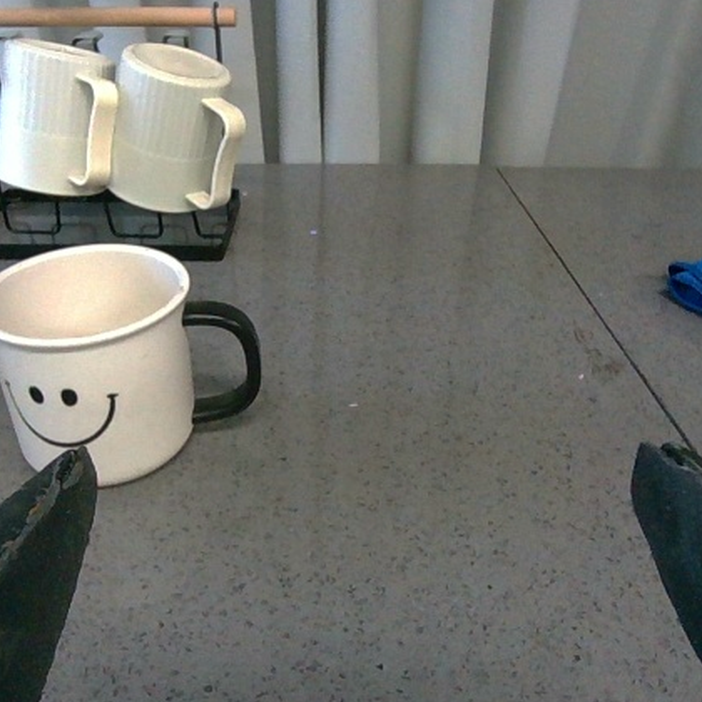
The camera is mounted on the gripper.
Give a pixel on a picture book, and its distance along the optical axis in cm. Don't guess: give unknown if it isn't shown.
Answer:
unknown
At which pixel can you see any cup, and how far away, in cm? Don't guess: give unknown if it isn't shown.
Answer:
(91, 360), 26.3 cm
